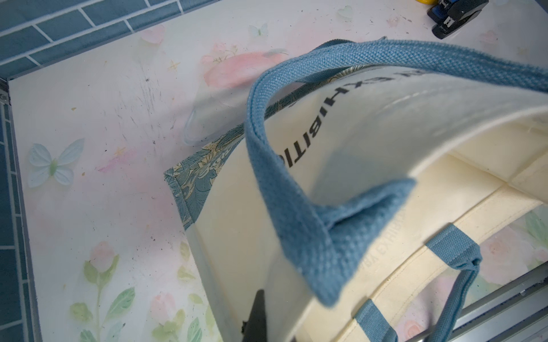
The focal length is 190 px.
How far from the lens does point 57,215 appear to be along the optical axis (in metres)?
0.331

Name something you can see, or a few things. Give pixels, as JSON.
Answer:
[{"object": "canvas", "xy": [341, 142]}]

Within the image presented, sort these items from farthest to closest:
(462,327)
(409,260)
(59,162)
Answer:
1. (59,162)
2. (462,327)
3. (409,260)

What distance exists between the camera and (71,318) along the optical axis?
294 millimetres

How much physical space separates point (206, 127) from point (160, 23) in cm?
27.1

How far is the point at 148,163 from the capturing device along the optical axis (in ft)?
1.150

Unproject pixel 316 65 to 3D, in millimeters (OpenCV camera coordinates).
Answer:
(37, -84, 149)

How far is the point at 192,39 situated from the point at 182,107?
0.160 metres

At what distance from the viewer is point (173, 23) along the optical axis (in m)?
0.426

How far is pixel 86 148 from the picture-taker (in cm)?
36.0

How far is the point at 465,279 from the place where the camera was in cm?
28.1

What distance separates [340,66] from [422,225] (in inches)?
8.28

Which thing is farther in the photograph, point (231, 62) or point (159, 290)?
point (231, 62)

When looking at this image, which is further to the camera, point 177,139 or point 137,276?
point 177,139

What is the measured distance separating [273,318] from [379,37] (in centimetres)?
53.3

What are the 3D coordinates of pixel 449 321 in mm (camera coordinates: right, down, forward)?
(267, 193, 280)

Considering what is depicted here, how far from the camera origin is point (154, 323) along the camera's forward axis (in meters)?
0.291

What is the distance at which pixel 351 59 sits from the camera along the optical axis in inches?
5.79
